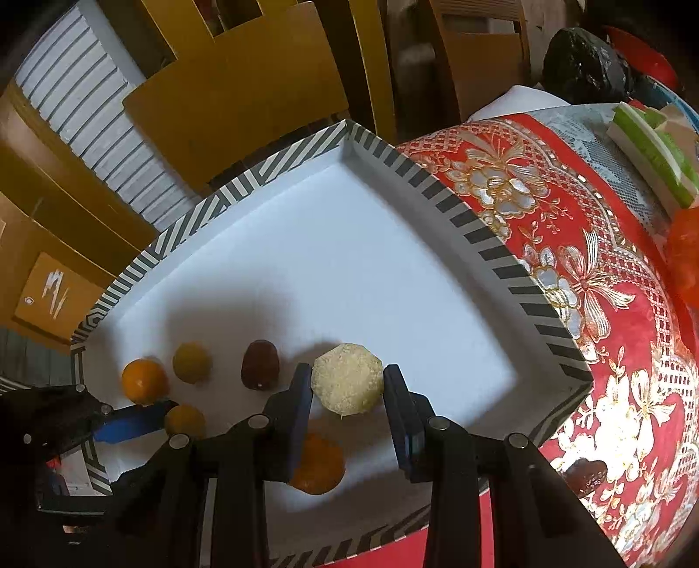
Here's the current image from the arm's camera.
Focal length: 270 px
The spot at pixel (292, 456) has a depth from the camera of 6.9 centimetres.
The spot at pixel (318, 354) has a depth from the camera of 14.4 centimetres.
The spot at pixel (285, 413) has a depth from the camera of 8.4 centimetres.
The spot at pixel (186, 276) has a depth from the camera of 18.7 centimetres.
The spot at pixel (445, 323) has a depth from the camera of 13.6 centimetres.
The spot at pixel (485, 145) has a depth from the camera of 18.0 centimetres.
